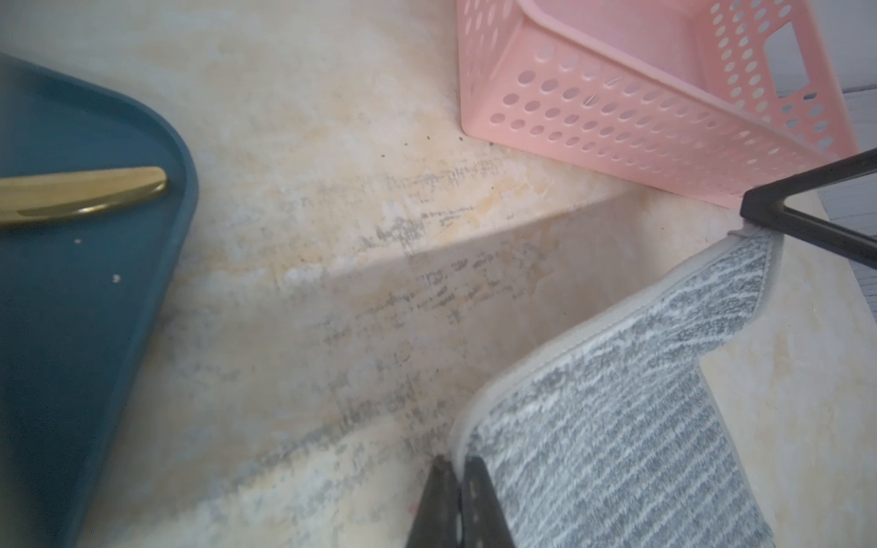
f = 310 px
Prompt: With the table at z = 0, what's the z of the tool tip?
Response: 6.0 cm.

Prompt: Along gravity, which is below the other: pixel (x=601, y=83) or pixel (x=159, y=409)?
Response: Pixel (x=159, y=409).

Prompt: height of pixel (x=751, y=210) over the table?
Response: 7.6 cm.

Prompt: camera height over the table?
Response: 15.6 cm.

